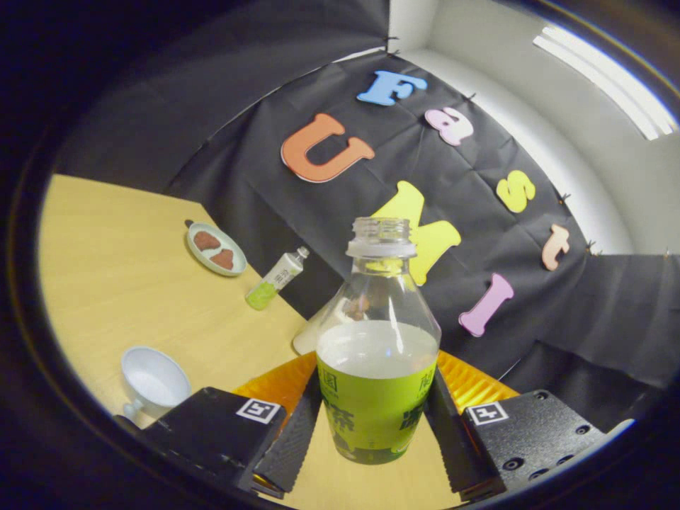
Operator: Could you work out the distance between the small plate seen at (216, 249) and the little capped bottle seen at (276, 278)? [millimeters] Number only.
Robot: 261
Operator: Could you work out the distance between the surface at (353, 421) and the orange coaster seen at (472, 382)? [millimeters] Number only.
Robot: 68
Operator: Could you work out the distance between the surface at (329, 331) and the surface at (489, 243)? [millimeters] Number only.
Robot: 967
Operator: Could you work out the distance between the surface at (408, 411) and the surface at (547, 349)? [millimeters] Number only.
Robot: 1162
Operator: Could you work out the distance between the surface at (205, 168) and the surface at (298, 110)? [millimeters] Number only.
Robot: 483
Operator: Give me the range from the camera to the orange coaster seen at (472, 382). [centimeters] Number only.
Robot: 8.1
